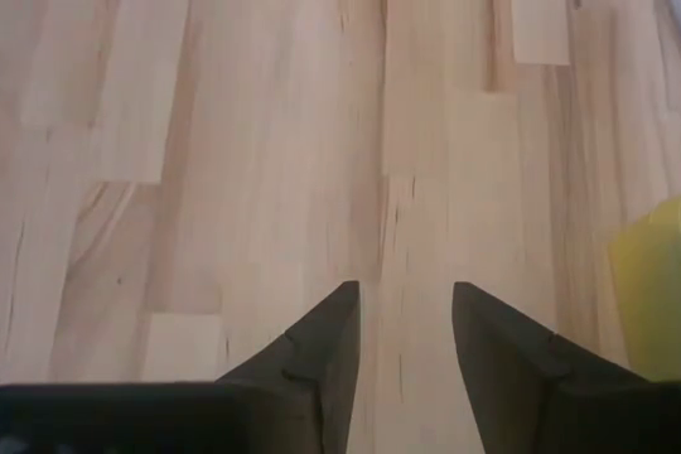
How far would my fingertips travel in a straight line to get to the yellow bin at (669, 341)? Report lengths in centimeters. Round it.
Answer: 18 centimeters
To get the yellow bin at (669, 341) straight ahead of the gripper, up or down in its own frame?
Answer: down
